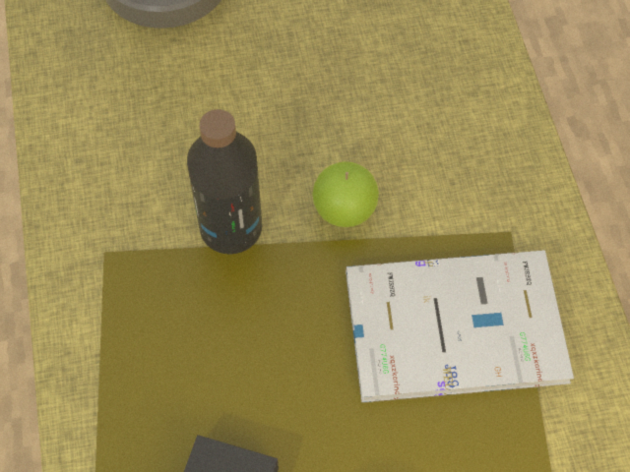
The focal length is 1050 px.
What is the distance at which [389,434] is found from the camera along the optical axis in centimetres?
93.3

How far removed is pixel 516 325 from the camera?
96.8 cm

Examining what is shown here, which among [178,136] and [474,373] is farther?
[178,136]

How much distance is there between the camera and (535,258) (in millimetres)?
1002

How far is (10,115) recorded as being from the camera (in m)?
1.98

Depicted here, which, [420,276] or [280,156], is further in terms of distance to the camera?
[280,156]

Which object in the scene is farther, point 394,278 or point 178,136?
point 178,136

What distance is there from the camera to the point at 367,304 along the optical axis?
97.8 centimetres

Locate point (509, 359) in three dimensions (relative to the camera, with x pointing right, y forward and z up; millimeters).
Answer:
(176, 953, -112)

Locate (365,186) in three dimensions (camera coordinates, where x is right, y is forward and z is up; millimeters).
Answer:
(48, 994, 47)

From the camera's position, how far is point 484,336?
0.96 meters

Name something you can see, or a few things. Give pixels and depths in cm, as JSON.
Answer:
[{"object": "book", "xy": [456, 326], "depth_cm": 96.7}]

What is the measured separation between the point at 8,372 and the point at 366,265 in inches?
37.28

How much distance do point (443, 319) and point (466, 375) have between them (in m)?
0.06

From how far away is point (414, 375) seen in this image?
0.94 m

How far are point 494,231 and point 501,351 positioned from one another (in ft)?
0.44

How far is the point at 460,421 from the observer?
939 millimetres

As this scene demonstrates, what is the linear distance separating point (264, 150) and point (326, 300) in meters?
0.18
